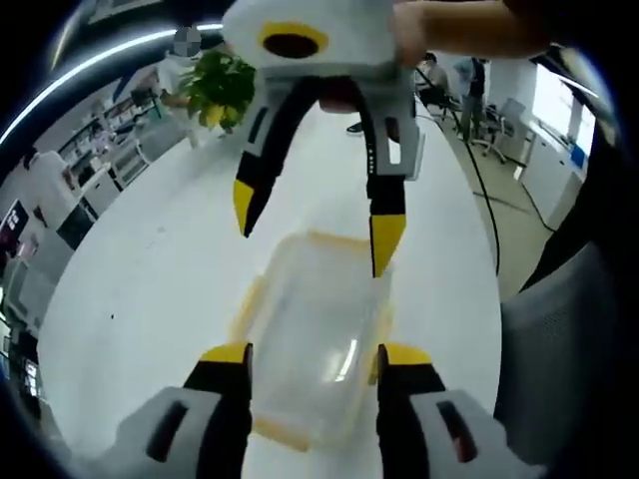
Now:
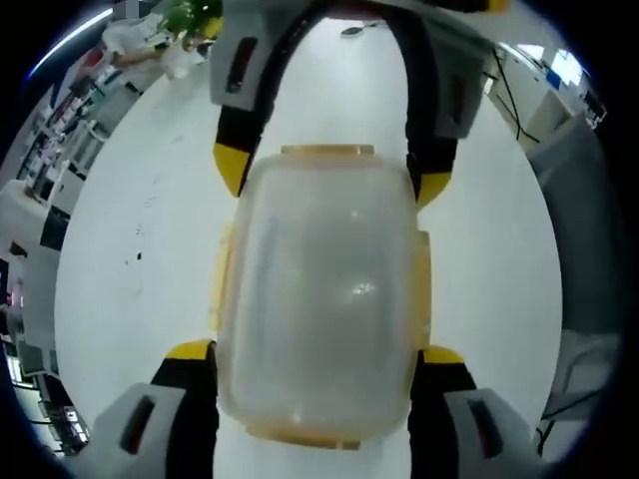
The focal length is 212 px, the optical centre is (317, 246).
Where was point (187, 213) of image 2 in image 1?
[144, 307]
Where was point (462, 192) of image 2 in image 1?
[346, 377]
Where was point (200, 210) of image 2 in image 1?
[151, 310]
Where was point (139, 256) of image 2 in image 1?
[114, 316]
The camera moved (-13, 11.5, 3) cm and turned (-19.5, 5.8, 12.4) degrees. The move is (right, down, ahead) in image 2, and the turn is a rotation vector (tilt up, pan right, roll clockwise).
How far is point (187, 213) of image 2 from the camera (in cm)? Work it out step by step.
In image 1: (144, 307)
Lens distortion: too large to triangulate
Depth ≈ 21.8 cm
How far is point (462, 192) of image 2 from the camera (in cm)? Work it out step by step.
In image 1: (346, 377)
Lens distortion: too large to triangulate
Depth ≈ 18.5 cm
